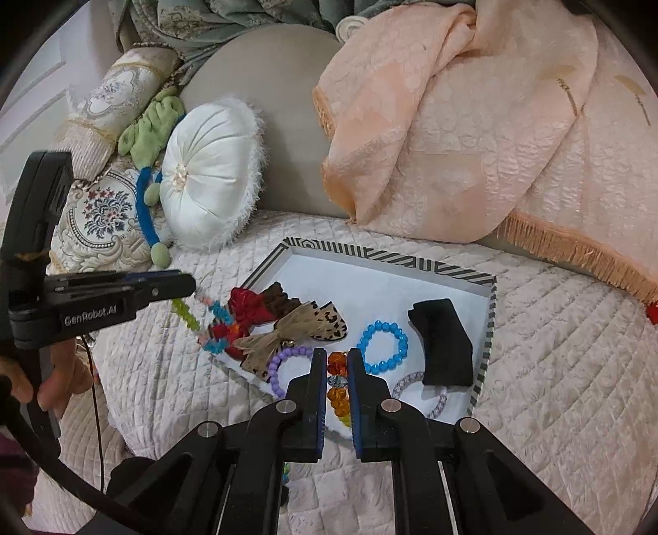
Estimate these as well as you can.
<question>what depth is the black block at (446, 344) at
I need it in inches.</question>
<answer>8.6 inches</answer>
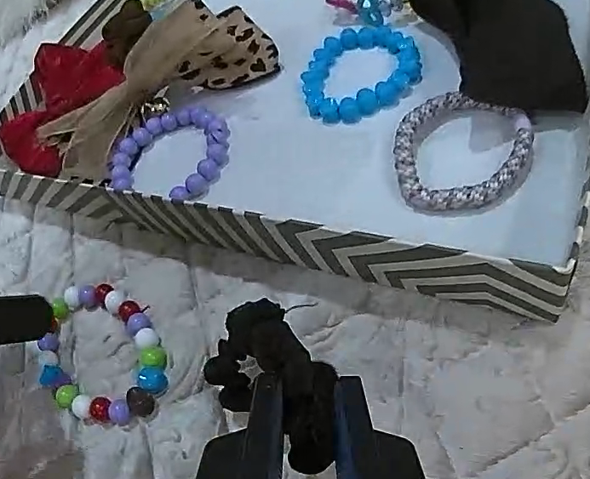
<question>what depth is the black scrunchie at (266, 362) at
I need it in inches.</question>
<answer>5.2 inches</answer>
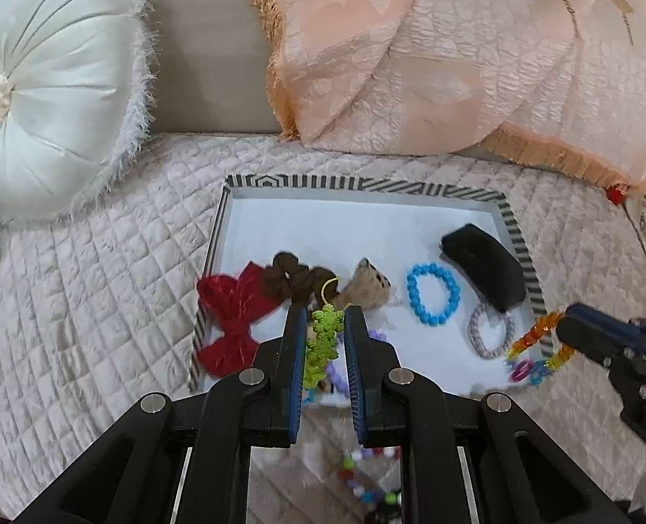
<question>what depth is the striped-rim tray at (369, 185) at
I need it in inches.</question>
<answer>13.4 inches</answer>
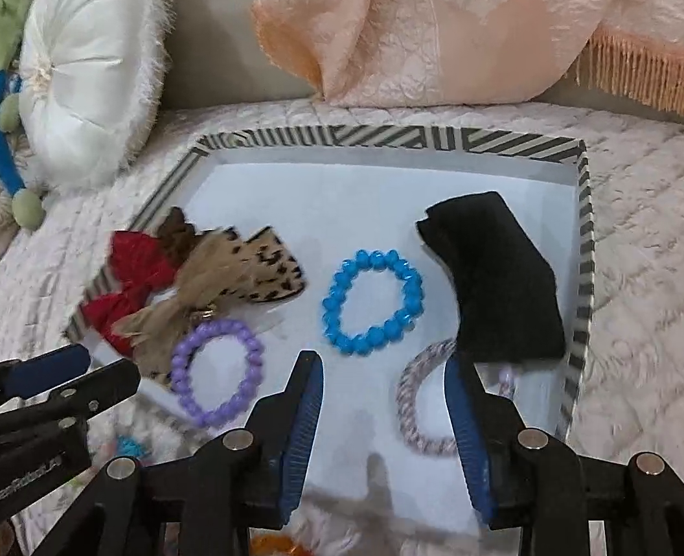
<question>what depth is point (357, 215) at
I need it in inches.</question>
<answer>10.6 inches</answer>
